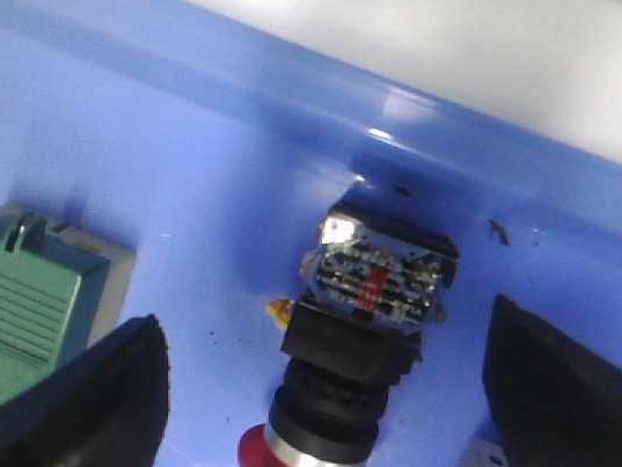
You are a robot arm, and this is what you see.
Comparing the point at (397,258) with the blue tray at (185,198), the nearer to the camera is the point at (397,258).
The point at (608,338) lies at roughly 158 mm from the camera.
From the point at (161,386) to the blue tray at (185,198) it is 74 mm.
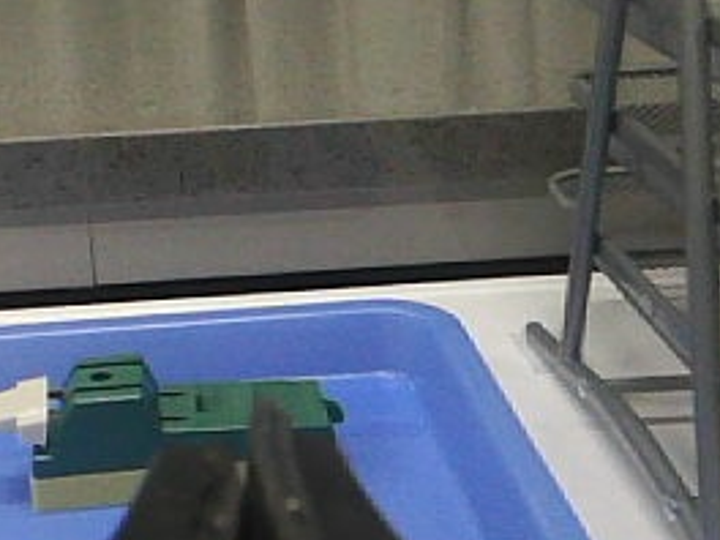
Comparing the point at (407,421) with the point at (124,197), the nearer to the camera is the point at (407,421).
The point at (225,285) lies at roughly 740 mm from the camera.
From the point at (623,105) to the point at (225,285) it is 269 mm.
